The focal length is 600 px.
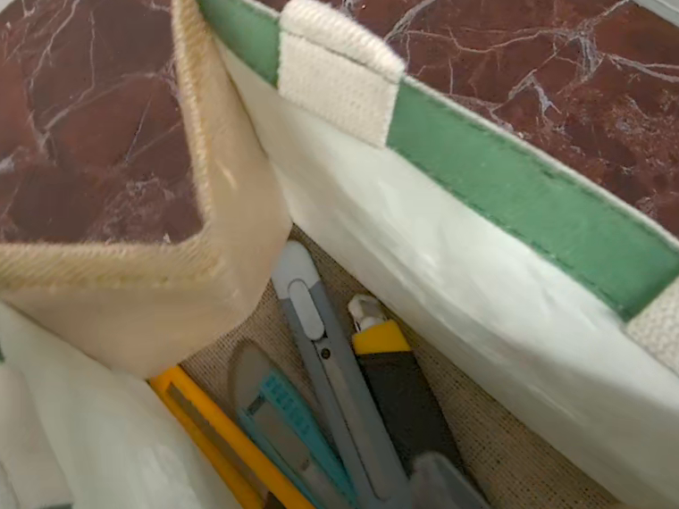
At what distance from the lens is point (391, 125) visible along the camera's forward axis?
179mm

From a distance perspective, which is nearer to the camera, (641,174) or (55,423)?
(55,423)

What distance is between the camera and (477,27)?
448 millimetres

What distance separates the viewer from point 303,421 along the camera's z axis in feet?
1.17

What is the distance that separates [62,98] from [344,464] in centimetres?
30.1

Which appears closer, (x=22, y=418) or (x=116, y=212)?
(x=22, y=418)

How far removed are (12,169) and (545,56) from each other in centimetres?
38.6

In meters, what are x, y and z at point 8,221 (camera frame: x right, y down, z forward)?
(-0.231, -0.019, 0.384)

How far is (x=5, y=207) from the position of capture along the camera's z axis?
0.39m

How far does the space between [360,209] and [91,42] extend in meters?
0.31

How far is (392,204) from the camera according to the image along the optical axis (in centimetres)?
20.8

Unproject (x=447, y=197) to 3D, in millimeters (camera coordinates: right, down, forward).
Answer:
(30, -17, 188)

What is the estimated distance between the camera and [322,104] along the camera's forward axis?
7.40 inches

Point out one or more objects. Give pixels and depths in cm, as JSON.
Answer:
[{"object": "pouch", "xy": [540, 204], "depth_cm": 16.9}]

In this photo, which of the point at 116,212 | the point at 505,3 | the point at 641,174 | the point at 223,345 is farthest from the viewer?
the point at 505,3

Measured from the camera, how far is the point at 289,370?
37.3cm

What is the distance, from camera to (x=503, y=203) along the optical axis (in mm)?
177

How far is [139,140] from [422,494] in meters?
0.37
